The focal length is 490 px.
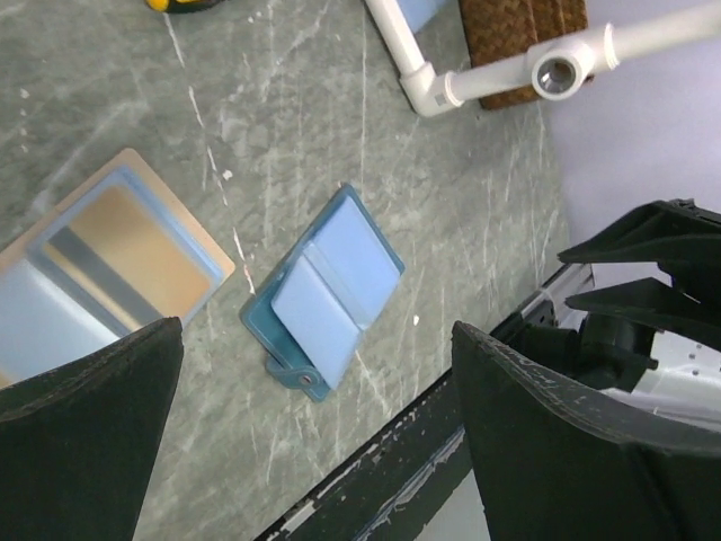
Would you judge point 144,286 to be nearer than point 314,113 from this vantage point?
Yes

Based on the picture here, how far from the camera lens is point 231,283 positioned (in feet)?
1.121

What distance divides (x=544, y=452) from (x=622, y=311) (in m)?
0.348

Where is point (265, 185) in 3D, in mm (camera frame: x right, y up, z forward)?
(-72, 64, 366)

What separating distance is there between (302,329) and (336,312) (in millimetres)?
45

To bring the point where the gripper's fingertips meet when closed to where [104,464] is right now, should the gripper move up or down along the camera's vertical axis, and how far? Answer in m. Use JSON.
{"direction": "down", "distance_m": 0.022}

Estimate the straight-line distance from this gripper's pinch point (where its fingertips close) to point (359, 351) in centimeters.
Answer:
29.0

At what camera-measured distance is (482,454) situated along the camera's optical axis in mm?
118

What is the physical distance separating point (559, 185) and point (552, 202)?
0.135 ft

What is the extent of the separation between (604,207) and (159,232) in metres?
0.738

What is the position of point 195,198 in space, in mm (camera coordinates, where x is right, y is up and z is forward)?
(-112, 48, 323)

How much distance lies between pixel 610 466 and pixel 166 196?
291mm

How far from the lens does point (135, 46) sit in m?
0.296

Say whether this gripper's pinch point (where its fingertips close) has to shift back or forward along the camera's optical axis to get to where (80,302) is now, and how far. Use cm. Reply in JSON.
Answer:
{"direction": "forward", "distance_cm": 11.7}

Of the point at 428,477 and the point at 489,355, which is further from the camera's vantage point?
the point at 428,477

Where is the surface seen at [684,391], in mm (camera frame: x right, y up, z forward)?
(338, -127, 522)

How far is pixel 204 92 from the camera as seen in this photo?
33.0 centimetres

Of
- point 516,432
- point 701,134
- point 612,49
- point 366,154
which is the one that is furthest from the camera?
point 701,134

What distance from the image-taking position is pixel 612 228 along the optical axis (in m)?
0.395

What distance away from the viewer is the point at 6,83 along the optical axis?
0.245m

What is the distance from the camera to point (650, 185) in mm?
758

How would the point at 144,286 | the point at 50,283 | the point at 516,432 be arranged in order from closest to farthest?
1. the point at 516,432
2. the point at 50,283
3. the point at 144,286

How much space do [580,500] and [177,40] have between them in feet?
1.130

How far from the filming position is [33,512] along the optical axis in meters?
0.073

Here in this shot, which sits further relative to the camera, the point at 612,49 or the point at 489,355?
the point at 612,49

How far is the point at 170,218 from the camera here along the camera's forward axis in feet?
0.977

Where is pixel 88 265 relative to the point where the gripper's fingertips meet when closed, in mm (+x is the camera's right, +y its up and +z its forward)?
(-141, 21, 120)
